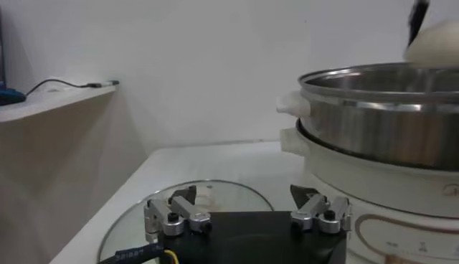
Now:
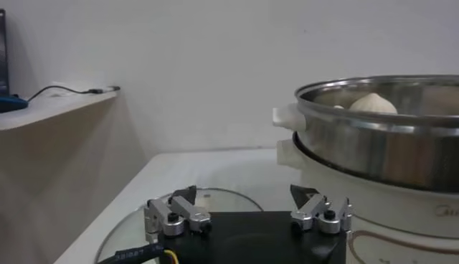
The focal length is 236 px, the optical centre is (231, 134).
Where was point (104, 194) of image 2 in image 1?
[104, 190]
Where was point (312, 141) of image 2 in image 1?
[316, 126]
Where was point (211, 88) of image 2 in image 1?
[211, 81]
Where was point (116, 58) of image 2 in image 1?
[115, 52]
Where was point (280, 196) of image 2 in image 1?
[283, 187]
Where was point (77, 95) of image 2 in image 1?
[75, 89]
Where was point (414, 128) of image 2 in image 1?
[421, 106]
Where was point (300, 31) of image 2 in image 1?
[300, 22]
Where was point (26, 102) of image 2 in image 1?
[24, 95]
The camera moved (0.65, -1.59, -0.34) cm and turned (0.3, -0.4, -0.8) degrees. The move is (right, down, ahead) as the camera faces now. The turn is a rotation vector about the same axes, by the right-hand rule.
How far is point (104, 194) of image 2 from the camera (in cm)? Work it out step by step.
Same point in image 1: (104, 190)
Lens distortion: small
With the camera's turn undone = (104, 190) rotated by (-0.3, 0.4, 0.8) degrees = (105, 189)
Shift in y = 189 - 194 = -5 px, too small to triangulate
Depth: about 81.7 cm
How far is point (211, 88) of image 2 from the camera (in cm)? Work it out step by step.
Same point in image 1: (211, 81)
Lens distortion: small
With the camera's turn undone = (211, 81) rotated by (-0.3, 0.4, 0.8) degrees = (213, 82)
Shift in y = 82 - 88 = -6 px, too small to triangulate
Depth: about 67.8 cm
